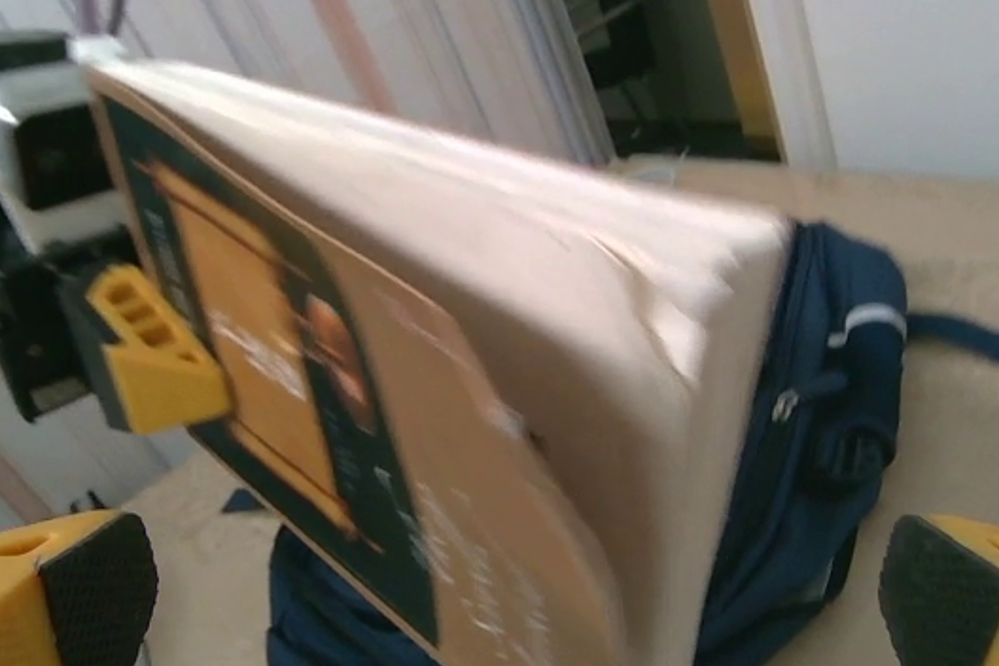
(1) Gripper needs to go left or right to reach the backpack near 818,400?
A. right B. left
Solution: A
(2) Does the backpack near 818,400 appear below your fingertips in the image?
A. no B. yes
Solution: A
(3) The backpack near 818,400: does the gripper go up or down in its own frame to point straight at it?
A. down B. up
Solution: A
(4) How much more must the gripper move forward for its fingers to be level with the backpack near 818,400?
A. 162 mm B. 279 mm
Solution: B
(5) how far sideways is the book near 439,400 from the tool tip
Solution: 16 mm left.
